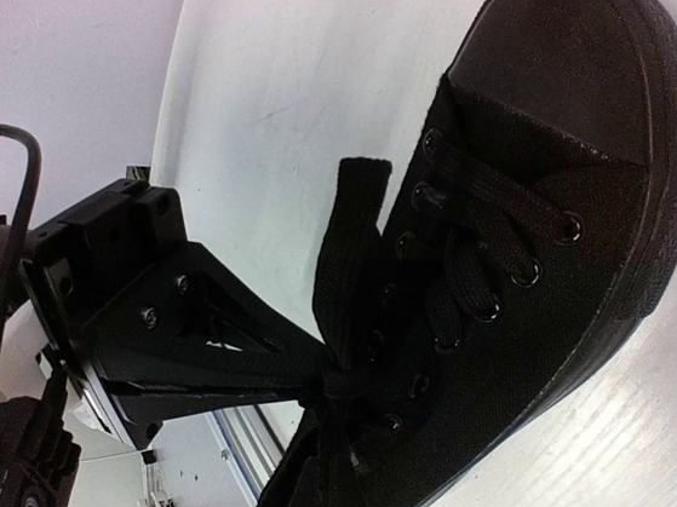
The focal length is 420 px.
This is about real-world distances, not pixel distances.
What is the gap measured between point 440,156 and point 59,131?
606 millimetres

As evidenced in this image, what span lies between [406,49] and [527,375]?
0.15 meters

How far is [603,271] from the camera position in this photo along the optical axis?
8.9 cm

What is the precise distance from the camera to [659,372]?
0.10m

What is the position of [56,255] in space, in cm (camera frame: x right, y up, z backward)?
(-9.5, 0.0, -11.8)

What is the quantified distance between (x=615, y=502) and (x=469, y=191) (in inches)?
4.87

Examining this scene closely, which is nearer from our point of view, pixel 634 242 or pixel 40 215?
pixel 634 242

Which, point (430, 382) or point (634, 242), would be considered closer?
point (634, 242)

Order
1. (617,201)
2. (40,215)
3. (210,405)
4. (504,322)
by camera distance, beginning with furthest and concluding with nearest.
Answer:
(40,215)
(210,405)
(504,322)
(617,201)

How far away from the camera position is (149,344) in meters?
0.12

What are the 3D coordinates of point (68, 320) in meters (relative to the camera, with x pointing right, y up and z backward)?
(-0.094, -0.023, -0.124)

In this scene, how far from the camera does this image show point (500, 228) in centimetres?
10.1

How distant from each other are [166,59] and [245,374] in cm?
56.7

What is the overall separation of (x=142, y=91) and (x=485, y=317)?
0.60 m

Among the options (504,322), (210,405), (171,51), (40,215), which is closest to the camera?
(504,322)

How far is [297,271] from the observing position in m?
0.27

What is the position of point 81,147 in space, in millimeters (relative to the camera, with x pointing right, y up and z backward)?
(-387, 163, -536)

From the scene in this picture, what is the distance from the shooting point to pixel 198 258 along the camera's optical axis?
0.16m

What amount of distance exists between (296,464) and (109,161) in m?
0.58

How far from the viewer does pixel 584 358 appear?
100 millimetres

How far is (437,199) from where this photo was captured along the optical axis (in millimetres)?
115

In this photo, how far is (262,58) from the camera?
0.965 feet
